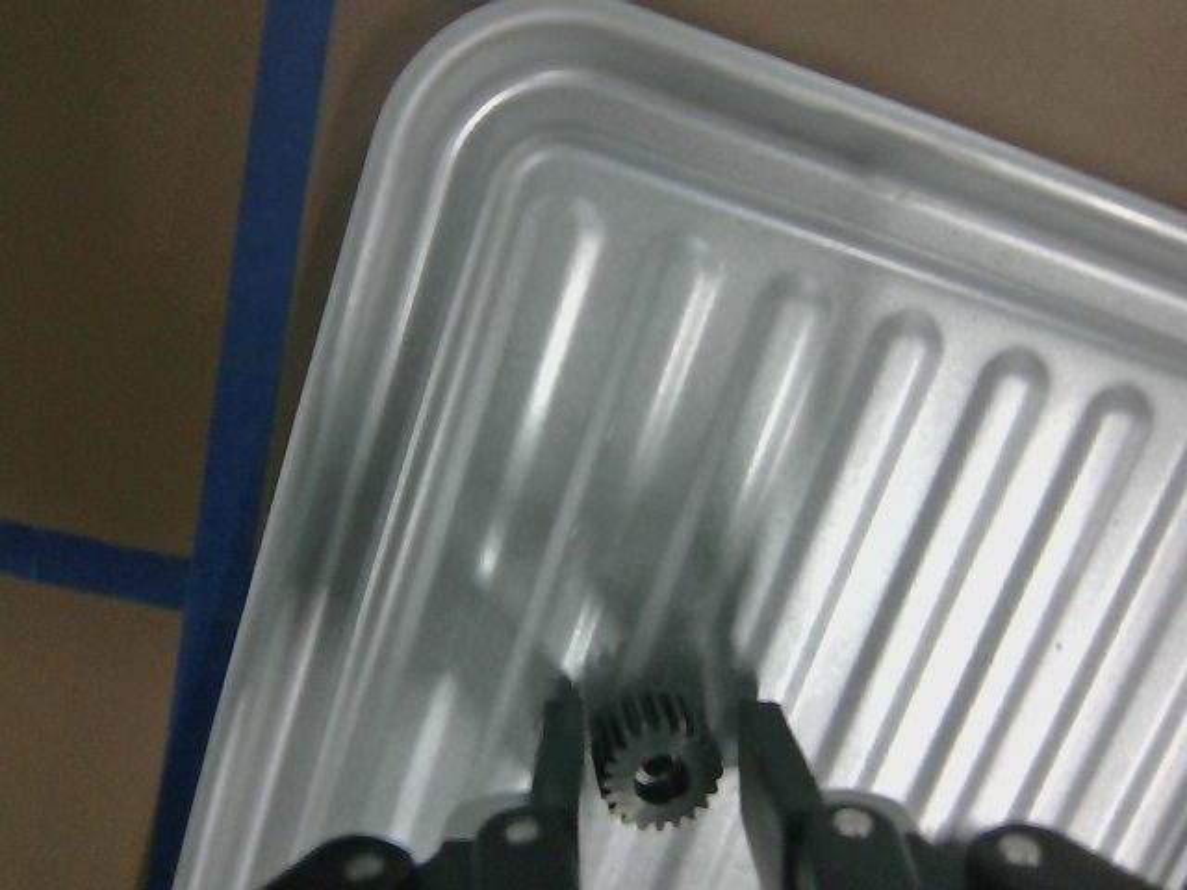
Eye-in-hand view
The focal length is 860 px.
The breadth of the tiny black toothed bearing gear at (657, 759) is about 2 centimeters.
